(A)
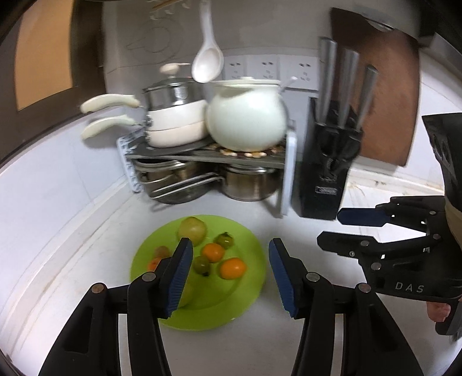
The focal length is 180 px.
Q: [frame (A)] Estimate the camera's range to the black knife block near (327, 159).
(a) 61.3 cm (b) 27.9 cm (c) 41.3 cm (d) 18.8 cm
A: (b)
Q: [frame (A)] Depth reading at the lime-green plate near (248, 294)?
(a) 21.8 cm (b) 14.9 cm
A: (a)
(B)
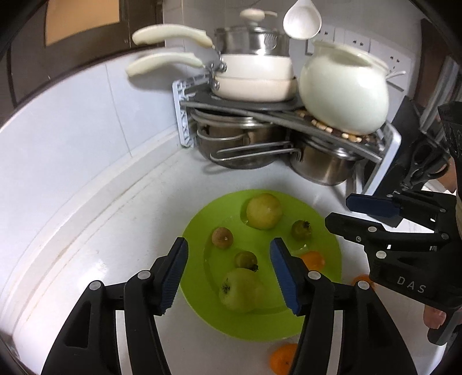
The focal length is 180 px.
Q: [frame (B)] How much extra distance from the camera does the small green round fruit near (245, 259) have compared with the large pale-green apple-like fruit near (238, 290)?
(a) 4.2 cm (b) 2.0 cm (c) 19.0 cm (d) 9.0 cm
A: (a)
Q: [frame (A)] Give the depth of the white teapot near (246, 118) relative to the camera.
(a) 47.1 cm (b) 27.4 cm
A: (b)
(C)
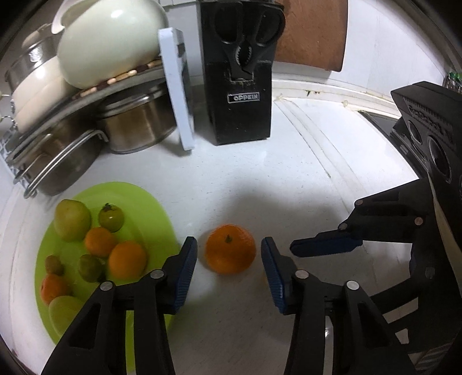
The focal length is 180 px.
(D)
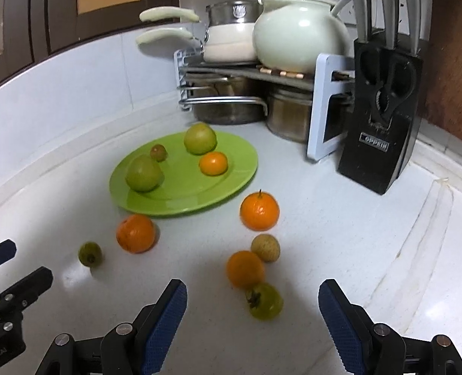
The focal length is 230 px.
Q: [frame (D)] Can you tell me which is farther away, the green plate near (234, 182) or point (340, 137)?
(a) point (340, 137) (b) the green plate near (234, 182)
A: (a)
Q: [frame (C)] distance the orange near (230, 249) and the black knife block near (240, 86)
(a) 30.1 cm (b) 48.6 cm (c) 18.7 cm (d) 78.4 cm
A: (c)
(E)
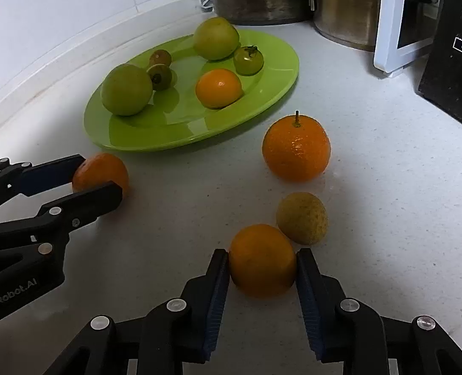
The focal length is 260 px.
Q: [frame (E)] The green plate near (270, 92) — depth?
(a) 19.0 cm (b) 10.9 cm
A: (a)
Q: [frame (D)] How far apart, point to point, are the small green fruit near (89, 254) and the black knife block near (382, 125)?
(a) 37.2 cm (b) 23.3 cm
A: (a)
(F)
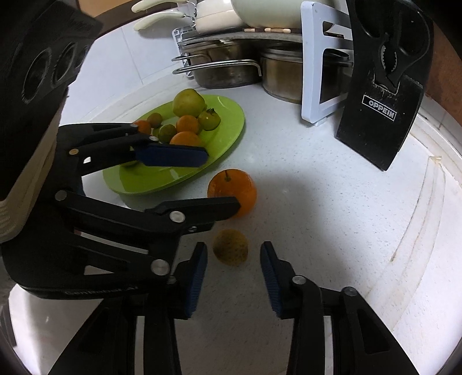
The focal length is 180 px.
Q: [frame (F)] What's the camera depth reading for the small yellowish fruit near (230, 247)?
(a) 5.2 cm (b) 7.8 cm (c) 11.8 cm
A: (c)
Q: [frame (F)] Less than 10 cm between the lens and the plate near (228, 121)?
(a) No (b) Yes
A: (a)
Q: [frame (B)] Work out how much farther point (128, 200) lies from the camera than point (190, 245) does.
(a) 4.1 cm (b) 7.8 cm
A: (b)
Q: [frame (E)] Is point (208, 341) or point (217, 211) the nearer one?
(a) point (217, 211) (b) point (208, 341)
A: (b)
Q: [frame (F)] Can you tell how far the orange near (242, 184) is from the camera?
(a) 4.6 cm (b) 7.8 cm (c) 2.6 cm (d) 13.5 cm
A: (d)
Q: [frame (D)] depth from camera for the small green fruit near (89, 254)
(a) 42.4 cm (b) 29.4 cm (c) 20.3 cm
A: (c)
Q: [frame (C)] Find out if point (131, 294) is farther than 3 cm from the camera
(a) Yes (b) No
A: (a)
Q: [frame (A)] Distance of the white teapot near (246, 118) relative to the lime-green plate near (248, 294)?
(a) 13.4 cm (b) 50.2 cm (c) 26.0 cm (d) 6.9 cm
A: (c)
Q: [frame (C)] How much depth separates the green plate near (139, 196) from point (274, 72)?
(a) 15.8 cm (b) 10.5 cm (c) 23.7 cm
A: (a)
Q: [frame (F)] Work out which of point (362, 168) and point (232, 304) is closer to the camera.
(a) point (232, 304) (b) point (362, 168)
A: (a)
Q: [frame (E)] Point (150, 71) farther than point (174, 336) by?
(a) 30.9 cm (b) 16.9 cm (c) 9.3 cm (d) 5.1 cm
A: (b)
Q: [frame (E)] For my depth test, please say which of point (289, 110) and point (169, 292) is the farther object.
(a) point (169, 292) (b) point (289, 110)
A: (b)
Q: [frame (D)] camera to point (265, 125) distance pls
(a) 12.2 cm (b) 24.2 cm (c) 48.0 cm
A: (c)
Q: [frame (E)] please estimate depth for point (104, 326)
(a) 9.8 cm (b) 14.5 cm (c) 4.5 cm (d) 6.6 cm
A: (d)
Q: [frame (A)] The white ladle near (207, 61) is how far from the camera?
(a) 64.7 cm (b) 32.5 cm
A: (b)
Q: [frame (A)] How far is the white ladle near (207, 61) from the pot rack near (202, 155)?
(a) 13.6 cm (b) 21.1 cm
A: (b)
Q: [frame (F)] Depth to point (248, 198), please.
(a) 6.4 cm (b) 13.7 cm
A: (b)
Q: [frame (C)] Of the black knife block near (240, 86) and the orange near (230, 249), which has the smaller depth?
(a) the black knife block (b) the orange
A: (b)
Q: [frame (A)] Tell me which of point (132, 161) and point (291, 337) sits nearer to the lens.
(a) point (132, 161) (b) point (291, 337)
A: (b)
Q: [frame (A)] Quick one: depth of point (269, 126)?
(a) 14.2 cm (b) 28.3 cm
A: (b)
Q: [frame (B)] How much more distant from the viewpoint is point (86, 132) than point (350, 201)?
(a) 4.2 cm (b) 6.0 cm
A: (b)
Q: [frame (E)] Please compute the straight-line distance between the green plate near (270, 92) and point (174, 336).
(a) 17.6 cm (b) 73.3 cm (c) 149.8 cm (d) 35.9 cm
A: (a)
